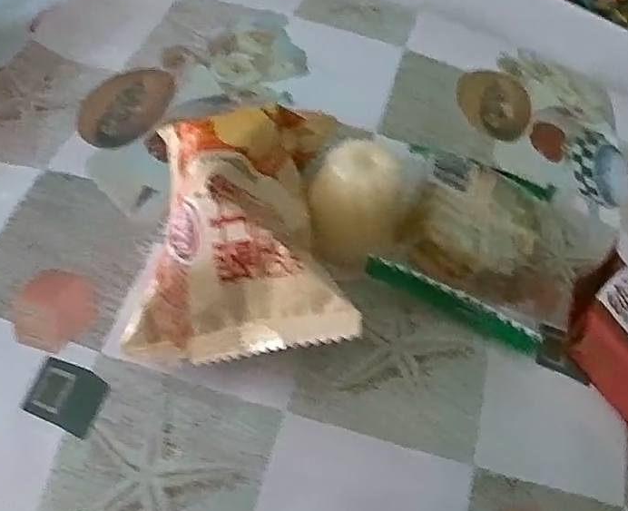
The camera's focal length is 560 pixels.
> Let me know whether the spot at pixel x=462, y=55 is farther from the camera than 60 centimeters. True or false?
false
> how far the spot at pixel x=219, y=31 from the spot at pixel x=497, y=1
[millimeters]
177
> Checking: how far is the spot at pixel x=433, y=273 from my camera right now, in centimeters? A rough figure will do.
19
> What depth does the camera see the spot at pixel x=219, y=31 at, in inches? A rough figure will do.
11
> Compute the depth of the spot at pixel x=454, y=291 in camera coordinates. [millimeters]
187
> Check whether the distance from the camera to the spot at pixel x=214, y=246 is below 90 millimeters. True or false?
false
